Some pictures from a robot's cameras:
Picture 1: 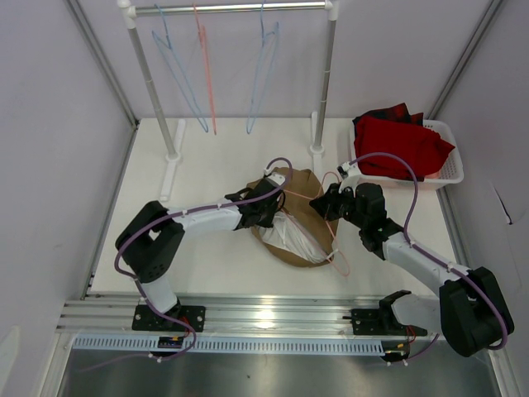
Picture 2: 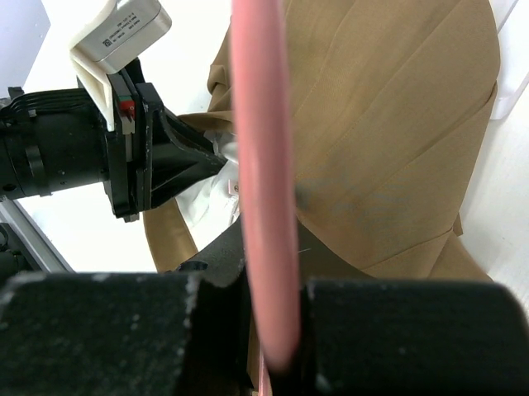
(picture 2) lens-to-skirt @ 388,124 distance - 25.6 centimetres
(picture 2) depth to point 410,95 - 24.9 centimetres
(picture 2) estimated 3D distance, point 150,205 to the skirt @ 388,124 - 19.3 centimetres
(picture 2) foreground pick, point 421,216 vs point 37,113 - point 37,113
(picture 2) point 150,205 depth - 24.2 centimetres
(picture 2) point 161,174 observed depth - 24.7 centimetres
